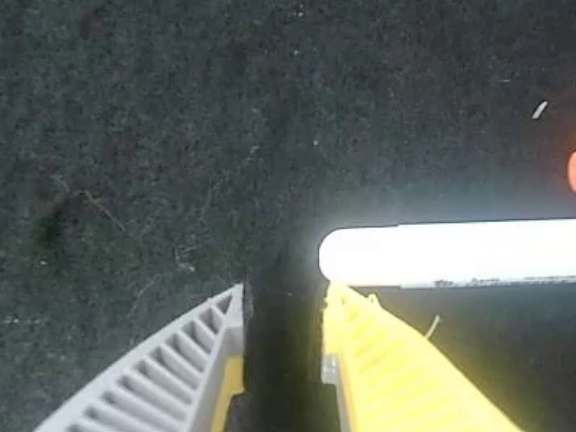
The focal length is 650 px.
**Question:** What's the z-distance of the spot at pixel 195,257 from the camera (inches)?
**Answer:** 6.5 in

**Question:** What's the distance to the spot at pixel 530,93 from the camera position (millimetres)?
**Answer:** 164 mm

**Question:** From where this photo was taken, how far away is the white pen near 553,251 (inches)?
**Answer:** 5.5 in

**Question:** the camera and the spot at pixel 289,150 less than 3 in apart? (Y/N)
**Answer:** N

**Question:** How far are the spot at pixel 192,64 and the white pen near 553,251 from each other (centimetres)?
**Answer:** 10.1 cm

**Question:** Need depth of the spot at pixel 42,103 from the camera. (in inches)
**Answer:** 7.0 in

